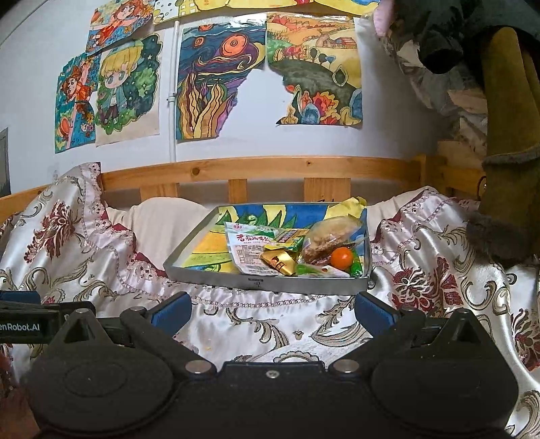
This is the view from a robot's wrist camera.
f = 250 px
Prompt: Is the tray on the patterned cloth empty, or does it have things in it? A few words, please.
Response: It has things in it

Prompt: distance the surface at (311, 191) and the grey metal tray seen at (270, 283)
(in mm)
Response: about 311mm

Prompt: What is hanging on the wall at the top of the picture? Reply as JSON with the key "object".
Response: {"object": "colorful paintings or drawings"}

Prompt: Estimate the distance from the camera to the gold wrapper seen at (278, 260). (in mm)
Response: about 370mm

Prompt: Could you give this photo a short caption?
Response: Gripper facing a tray of assorted items

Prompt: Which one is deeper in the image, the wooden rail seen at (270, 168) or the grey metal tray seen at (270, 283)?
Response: the wooden rail

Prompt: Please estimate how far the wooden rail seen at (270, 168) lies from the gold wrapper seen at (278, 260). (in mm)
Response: about 293mm

